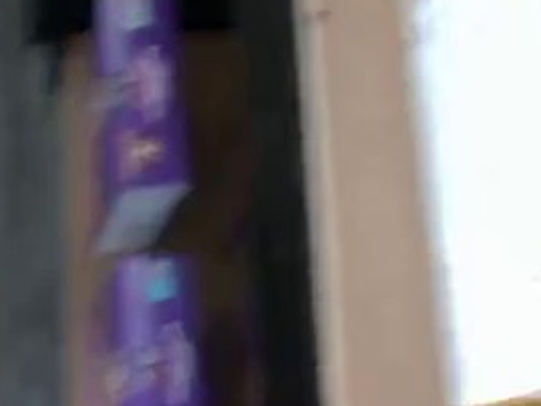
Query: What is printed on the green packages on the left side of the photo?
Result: The packages are purple, not green, and their printing is too blurred to read.
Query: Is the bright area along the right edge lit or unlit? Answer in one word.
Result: Lit
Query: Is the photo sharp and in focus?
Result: No, it's blurry.
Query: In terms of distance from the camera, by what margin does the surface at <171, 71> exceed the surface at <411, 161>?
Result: 47.1 cm
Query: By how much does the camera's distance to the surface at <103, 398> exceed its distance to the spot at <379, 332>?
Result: 53.0 cm
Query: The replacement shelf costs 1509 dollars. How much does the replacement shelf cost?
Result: The replacement shelf costs 1509 dollars.
